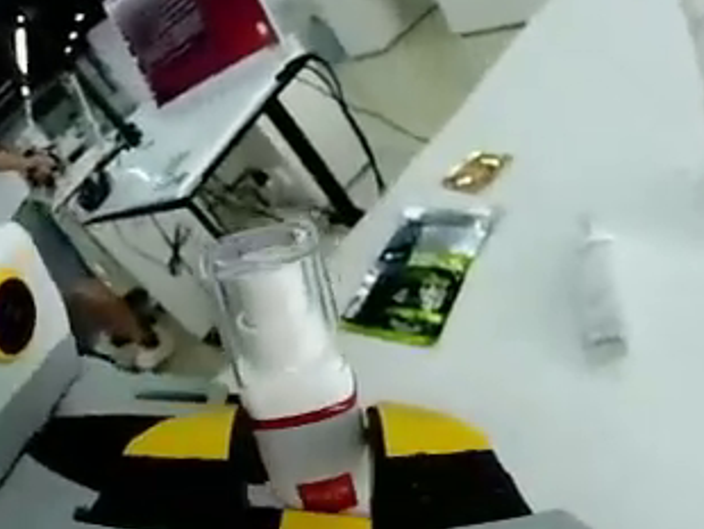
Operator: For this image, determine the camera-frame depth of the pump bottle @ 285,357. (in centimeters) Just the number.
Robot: 10.9
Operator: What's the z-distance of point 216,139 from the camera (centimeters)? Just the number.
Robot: 47.8
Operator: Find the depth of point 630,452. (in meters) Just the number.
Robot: 0.227
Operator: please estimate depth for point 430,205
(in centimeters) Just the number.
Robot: 50.4
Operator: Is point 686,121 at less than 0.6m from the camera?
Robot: Yes.
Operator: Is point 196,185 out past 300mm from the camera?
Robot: Yes.
